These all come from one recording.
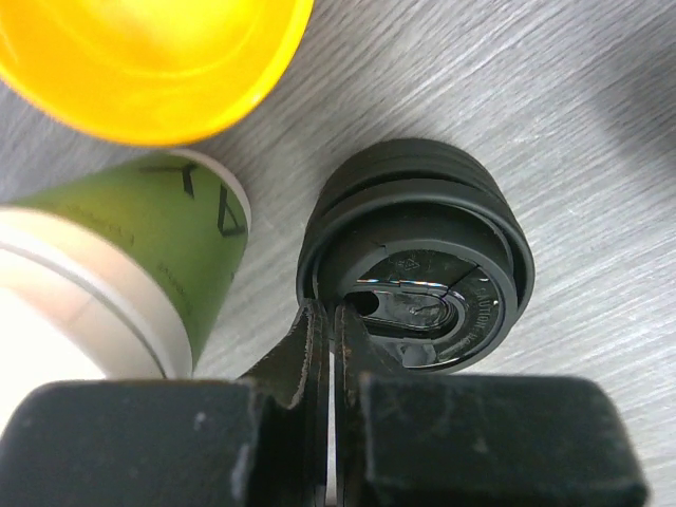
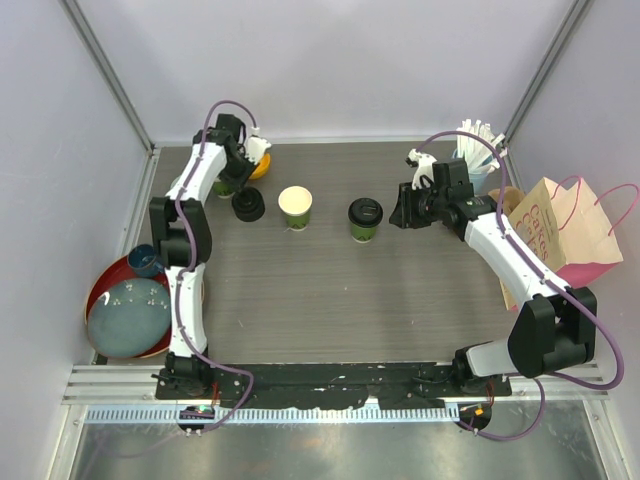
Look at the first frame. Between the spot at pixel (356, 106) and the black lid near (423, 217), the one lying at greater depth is the spot at pixel (356, 106).
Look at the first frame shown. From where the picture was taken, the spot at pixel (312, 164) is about 186 millimetres away.
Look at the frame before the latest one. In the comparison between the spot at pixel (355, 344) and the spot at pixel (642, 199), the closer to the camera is the spot at pixel (355, 344).
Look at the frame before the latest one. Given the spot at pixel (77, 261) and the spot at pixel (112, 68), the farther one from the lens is the spot at pixel (112, 68).
